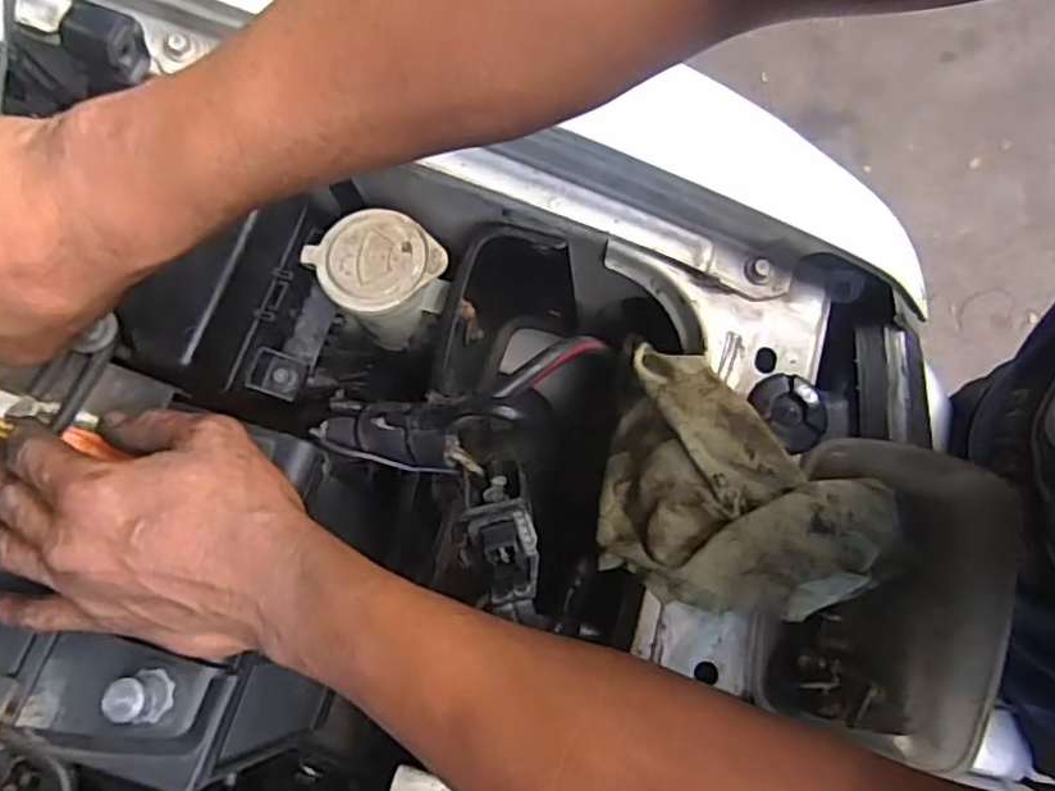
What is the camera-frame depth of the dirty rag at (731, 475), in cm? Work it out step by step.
Edge pixels: (606, 461), (900, 535)
True size across the view ≈ 15.6 cm
Apparent size = √((900 - 606)² + (535 - 461)²) = 303 px
Focal length ≈ 740 px
Distance from the camera = focal length × true size / apparent size = 740 × 15.6 / 303 = 38.1 cm
